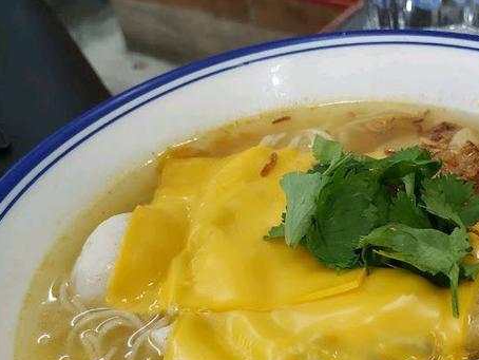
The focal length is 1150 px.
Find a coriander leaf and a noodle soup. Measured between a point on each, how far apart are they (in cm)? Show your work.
Coriander leaf: at (420, 247), depth ≈ 32.0 cm
Noodle soup: at (339, 336), depth ≈ 32.1 cm
Gap across the image ≈ 3.4 cm
Depth gap = 32.1 − 32.0 = 0.1 cm
Distance = √(gap across the image² + depth gap²) = √(3.4² + 0.1²) = 3.4 cm
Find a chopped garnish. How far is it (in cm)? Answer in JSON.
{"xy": [383, 212], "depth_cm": 33.2}
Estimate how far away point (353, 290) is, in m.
0.326
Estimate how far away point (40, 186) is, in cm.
36.4
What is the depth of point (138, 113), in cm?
40.0
